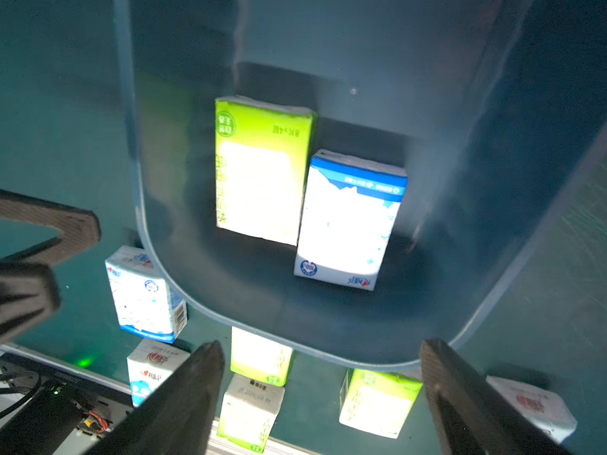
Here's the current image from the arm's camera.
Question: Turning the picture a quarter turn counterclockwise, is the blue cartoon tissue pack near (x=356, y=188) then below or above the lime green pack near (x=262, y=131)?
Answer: above

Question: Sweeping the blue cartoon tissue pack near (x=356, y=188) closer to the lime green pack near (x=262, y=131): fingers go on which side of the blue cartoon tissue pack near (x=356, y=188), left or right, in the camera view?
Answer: right

